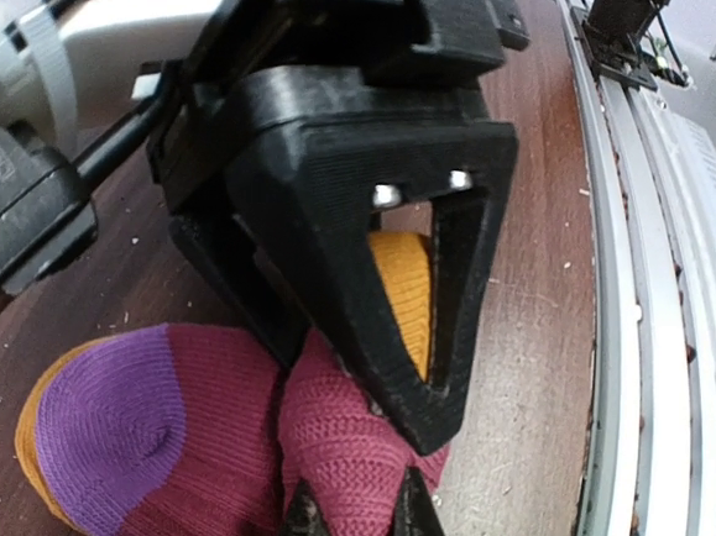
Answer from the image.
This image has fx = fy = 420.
**Question:** The surface at [444, 293] — depth? Spell it out.
**Answer:** Ninety-two millimetres

**Question:** Can you tell how much farther the camera is from the surface at [259, 422] than from the surface at [294, 121]? Spell it out.
**Answer:** Fifty-five millimetres

**Question:** Compute the depth of the purple sock at [136, 440] in camera coordinates. Spell it out.
**Answer:** One hundred six millimetres

